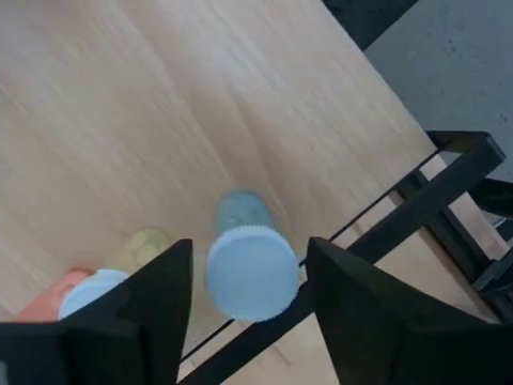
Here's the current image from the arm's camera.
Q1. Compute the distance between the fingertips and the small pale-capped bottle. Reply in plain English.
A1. 0.019 metres, roughly.

